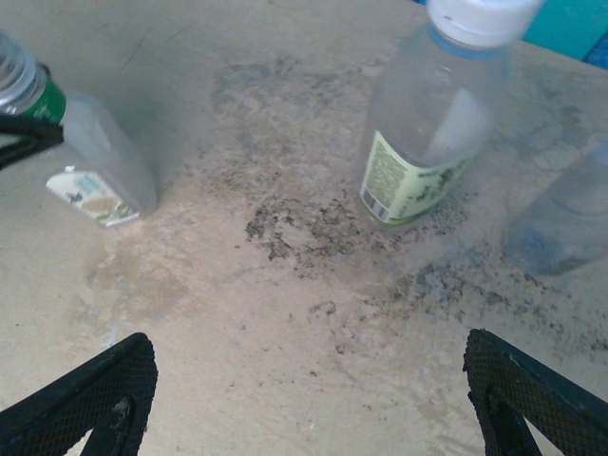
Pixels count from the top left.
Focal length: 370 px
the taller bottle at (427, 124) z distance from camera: 18 cm
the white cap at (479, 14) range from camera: 13 cm
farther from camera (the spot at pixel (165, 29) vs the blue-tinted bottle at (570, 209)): the spot at pixel (165, 29)
